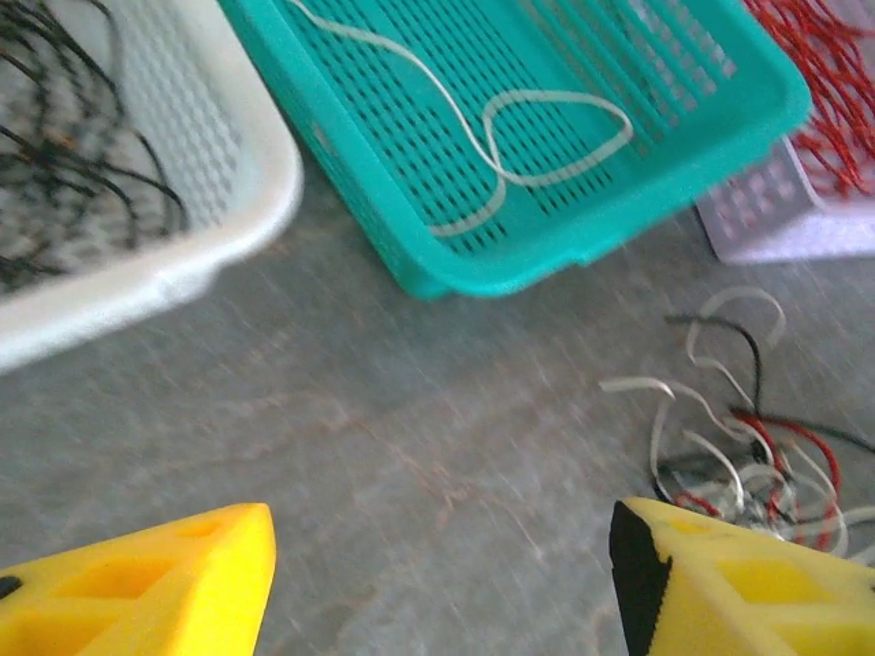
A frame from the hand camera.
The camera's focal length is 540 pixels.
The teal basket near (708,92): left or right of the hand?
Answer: right
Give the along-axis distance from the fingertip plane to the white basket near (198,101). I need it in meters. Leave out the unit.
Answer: 0.172
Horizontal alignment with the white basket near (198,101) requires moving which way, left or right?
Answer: left
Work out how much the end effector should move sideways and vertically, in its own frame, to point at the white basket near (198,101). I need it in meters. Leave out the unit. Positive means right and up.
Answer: [-0.101, 0.060]
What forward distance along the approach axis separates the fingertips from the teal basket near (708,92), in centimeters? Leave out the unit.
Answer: 28.2
